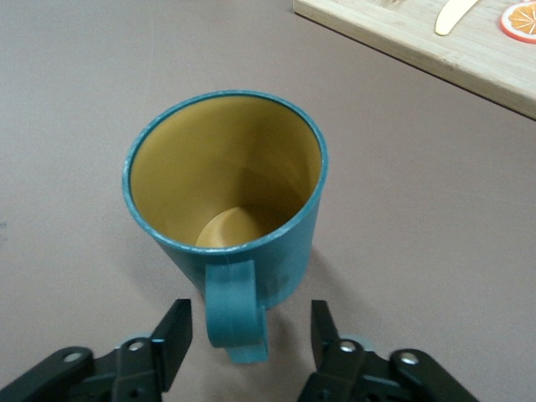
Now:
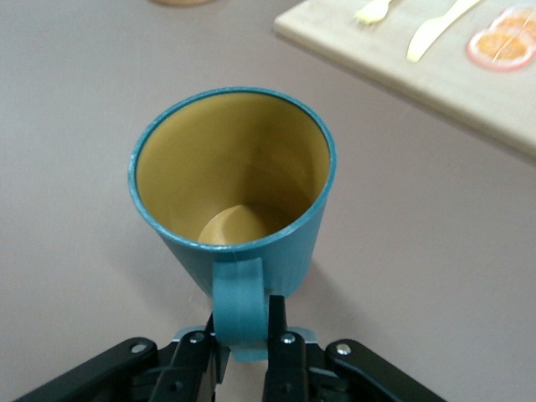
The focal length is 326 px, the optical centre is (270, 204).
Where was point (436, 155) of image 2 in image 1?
[470, 129]
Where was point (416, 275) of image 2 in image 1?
[455, 252]
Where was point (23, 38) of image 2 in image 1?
[36, 18]
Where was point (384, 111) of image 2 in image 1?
[412, 86]
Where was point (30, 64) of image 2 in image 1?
[42, 43]
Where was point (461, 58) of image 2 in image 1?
[493, 31]
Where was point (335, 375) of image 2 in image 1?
on the gripper
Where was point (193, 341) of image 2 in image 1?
on the gripper
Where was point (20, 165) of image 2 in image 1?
[31, 139]
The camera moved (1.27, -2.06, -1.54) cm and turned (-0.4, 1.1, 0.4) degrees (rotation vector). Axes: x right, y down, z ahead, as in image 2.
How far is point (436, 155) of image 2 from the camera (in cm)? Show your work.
Same point in image 1: (470, 129)
Lens distortion: small
Without the rotation = (470, 129) rotated by (0.4, -1.1, -0.4) degrees = (461, 126)
Parallax in y = 126 - 155 = -29 px
Pixels from centre = 126 - 204 = -78 px
Depth = (focal length * move down - pixels from centre * move ahead) / parallax = (326 * (-2.06) - (-78) * (-1.54)) / (-29) = (-671.56 - 120.12) / (-29) = -791.68 / (-29) = 27.3 cm
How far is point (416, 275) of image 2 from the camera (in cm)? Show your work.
Same point in image 1: (455, 252)
Lens distortion: small
Without the rotation = (455, 252) rotated by (0.4, -1.1, -0.4) degrees = (447, 248)
Parallax in x = 447 - 416 = 31 px
Pixels from centre = 447 - 270 = 177 px
Depth = (focal length * move right - pixels from centre * move ahead) / parallax = (326 * 1.27 - 177 * (-1.54)) / 31 = (414.02 - (-272.58)) / 31 = 686.6 / 31 = 22.1 cm
